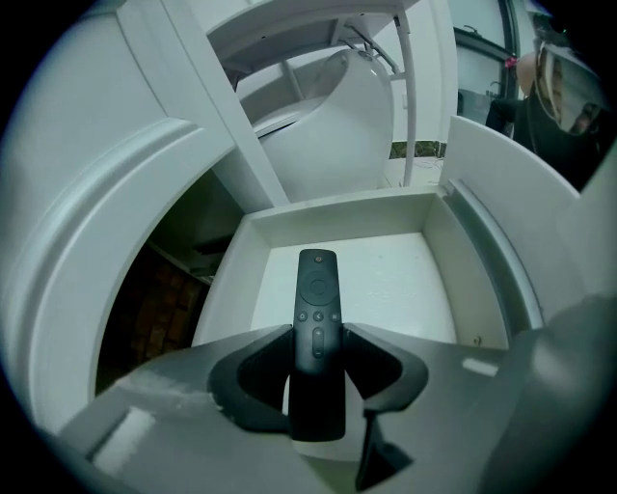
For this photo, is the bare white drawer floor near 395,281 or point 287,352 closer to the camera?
Point 287,352 is nearer.
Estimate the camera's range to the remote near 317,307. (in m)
It's about 0.115 m away.
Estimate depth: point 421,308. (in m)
Maybe 0.107 m.
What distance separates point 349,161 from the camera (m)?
Around 0.407 m.
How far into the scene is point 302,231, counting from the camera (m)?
About 0.166 m from the camera.
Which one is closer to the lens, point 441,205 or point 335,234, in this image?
Looks like point 441,205.
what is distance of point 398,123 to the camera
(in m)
0.567 m from the camera.
